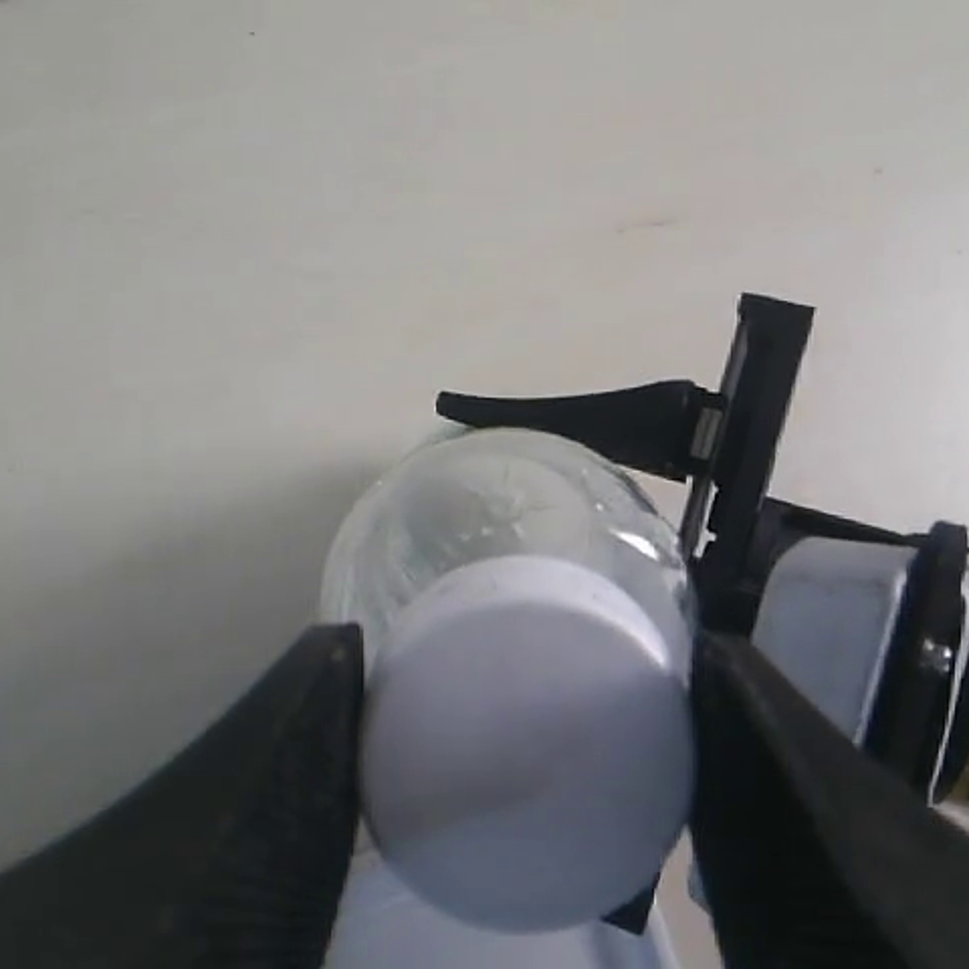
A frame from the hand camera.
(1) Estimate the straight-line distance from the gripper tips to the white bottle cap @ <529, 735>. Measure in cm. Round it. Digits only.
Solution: 2
